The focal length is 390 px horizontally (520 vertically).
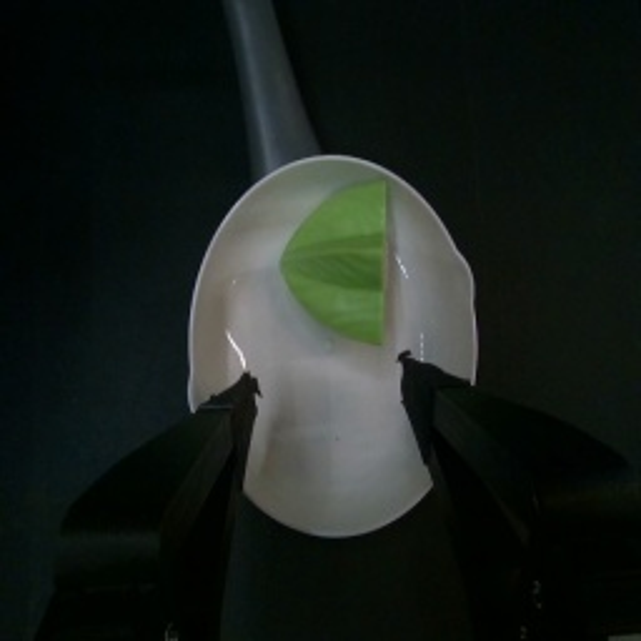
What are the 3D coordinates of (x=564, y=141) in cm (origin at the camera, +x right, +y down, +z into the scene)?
(11.9, -6.7, 19.0)

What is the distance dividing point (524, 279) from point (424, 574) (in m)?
0.11

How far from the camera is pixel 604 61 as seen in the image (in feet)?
0.64

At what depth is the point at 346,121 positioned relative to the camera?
0.18m

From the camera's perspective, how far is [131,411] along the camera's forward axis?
0.16 meters

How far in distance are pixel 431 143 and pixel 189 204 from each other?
0.372 feet

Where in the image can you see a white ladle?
[314, 426]

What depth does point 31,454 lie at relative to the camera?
0.519ft

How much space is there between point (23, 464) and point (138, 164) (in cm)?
10.5

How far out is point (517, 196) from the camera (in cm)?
18.6

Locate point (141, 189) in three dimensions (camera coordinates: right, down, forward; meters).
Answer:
(-0.079, -0.044, 0.171)

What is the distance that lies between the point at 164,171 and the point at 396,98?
0.11 metres

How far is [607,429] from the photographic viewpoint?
0.18 metres

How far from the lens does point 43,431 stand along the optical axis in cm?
15.9

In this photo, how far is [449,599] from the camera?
0.554 ft
